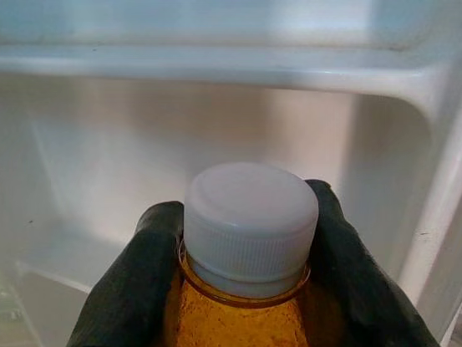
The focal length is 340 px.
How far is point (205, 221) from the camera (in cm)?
6.4
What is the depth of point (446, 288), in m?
0.143
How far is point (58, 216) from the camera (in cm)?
34.0
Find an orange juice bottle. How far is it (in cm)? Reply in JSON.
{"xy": [251, 216], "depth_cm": 6.3}
